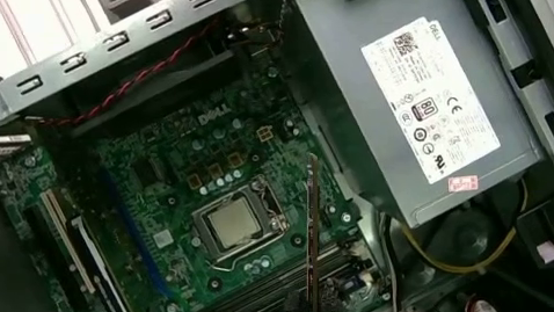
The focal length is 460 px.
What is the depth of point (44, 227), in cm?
35.6
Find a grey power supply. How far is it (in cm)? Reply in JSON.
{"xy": [415, 102], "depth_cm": 23.3}
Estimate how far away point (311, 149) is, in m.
0.373
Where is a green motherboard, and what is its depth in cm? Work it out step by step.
Position in the image: (198, 223)
Endpoints: (41, 273), (315, 138)
Apparent size = sqrt((315 - 41)**2 + (273 - 138)**2) = 305 px
Physical size ~ 24.3 cm
Distance = focal length * physical size / apparent size = 460 * 24.3 / 305 = 36.6 cm
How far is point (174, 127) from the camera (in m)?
0.367
